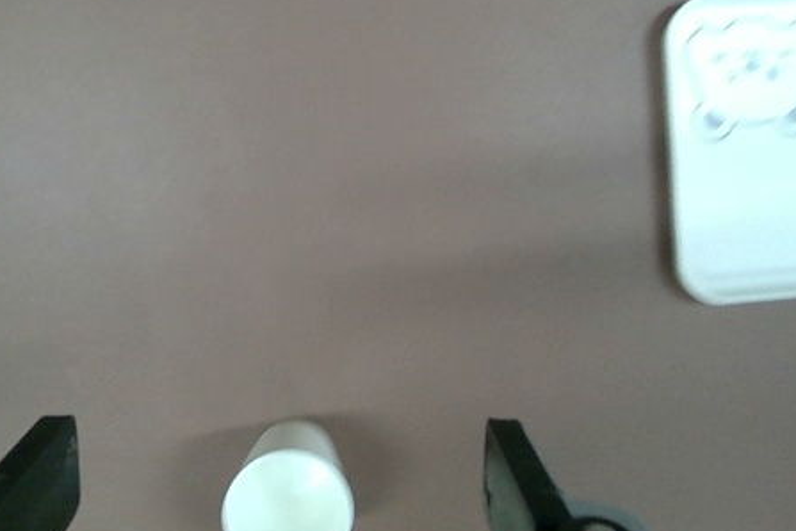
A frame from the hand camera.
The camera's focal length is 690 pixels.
- Hey, is the white cup at (289, 503) within 54 cm of your fingertips right now? Reply YES or NO.
- YES
